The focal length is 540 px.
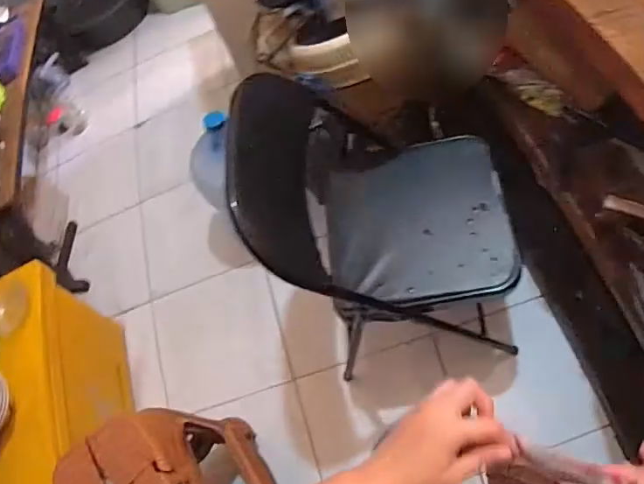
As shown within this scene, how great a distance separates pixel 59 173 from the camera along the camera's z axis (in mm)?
2220

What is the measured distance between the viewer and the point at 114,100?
7.497ft

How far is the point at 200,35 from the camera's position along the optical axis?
234.7 cm

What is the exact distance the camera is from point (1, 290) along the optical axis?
4.284ft

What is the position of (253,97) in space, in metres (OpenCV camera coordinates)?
(-0.121, -0.255, 0.917)

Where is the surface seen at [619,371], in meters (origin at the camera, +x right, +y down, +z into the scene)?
(0.787, 0.320, 1.240)

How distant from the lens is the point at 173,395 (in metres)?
1.577

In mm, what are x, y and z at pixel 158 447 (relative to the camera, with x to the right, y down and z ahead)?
(-325, 382, 950)

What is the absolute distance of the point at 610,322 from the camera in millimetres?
1290

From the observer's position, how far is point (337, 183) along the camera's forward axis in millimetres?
1284

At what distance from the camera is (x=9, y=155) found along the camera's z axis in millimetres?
1616

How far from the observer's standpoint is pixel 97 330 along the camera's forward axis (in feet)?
5.064
